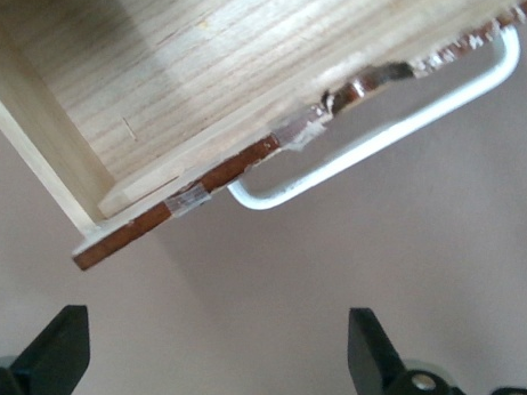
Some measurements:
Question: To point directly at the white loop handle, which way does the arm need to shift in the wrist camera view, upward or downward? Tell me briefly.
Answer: Up in the wrist-cam view.

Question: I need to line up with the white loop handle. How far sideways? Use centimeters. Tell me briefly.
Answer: 8.5 cm to the right or so.

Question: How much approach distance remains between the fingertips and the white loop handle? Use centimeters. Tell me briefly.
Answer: I'd say 7.8 cm.

